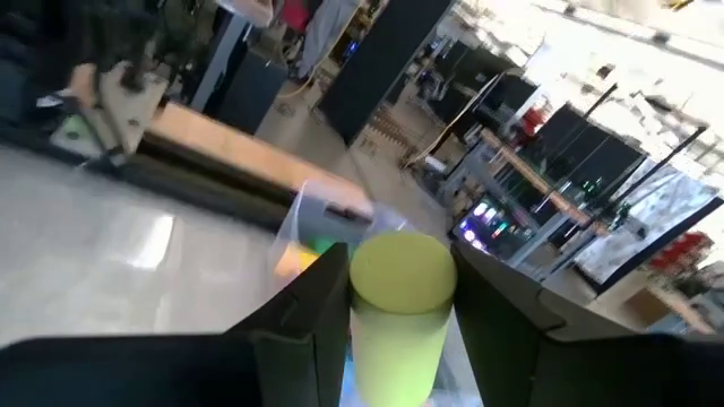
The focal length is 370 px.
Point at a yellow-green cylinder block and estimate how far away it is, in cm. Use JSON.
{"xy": [403, 275], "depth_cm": 9.4}
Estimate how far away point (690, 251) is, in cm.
394.9
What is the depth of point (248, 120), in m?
2.19
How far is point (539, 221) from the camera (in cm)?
292.7
